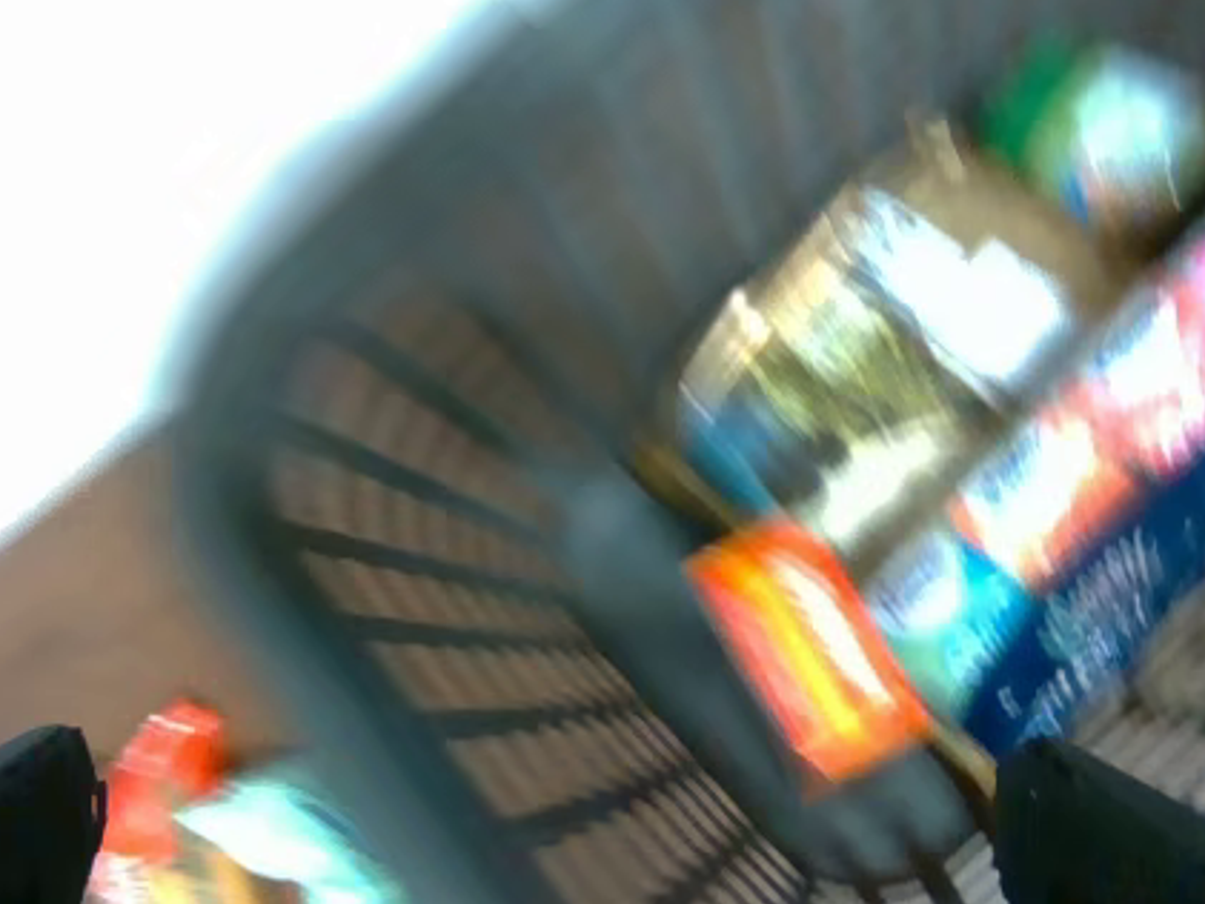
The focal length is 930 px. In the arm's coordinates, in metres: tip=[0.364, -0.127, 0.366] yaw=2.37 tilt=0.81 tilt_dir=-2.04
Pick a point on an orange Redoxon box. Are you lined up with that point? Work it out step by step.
Orange Redoxon box: pixel (808, 650)
Going straight down, the gripper lands at: (769, 759)
Offset right in the image ~ 0.024 m
Offset up in the image ~ 0.031 m
Image right, in the arm's axes = (cos(yaw), sin(yaw)) = (cos(2.37), sin(2.37)) = (-0.717, 0.697)
Image up, in the arm's axes = (-sin(yaw), cos(yaw)) = (-0.697, -0.717)
Move = offset right * image right + offset up * image up = 0.024 * (-0.717, 0.697) + 0.031 * (-0.697, -0.717) = (-0.039, -0.005) m
Target = tip + move = (0.364, -0.127) + (-0.039, -0.005) = (0.325, -0.132) m
Length of the move = sqrt((-0.039)**2 + (-0.005)**2) = 0.039 m
Lined up (within 0.02 m)? 0.039 >= 0.02, so no
